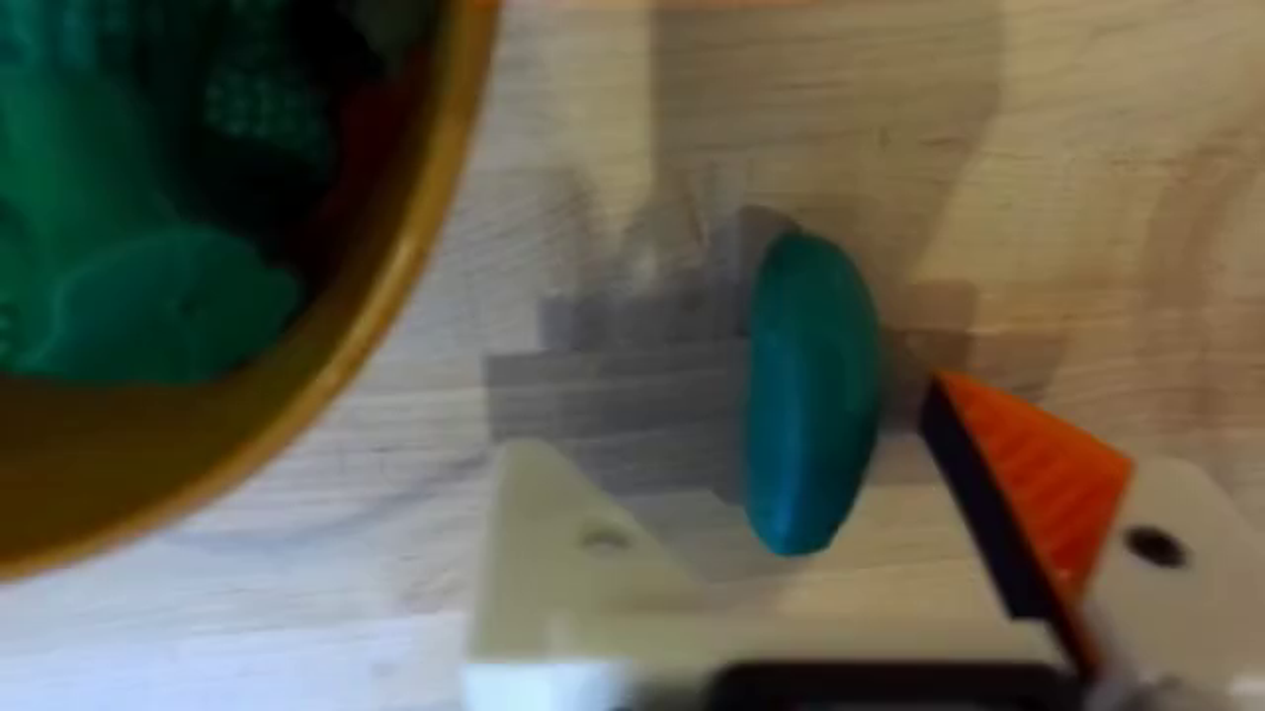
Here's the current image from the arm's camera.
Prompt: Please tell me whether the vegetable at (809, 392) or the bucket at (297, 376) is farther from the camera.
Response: the vegetable

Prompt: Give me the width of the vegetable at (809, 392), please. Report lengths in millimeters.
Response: 29 mm

